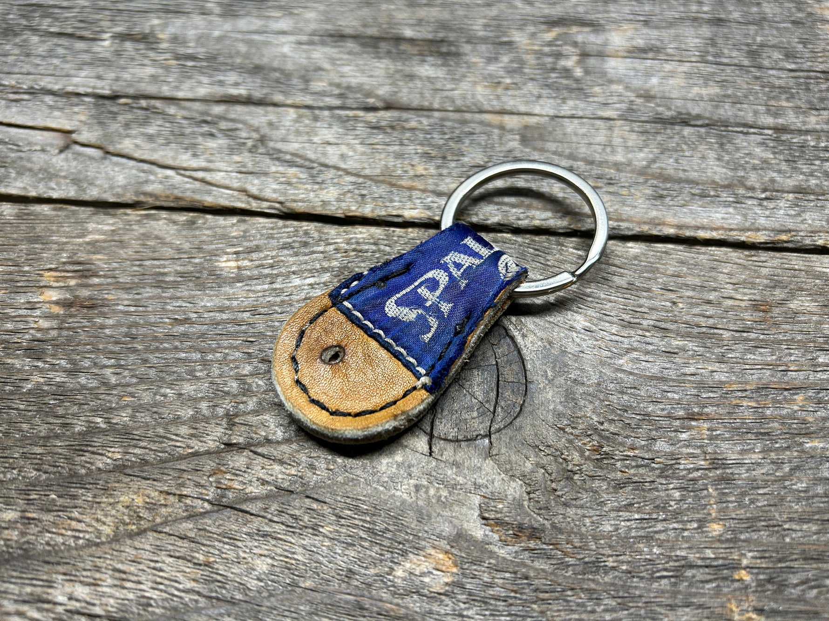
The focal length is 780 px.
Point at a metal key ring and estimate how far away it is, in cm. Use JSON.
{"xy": [545, 173], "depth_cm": 17.7}
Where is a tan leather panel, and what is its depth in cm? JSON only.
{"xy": [342, 378], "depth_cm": 15.0}
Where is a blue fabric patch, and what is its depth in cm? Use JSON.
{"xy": [429, 299], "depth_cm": 15.8}
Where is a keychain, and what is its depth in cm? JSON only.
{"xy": [410, 323], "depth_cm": 15.5}
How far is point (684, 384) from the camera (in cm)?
16.1
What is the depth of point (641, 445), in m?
0.154
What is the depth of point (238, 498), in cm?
14.7
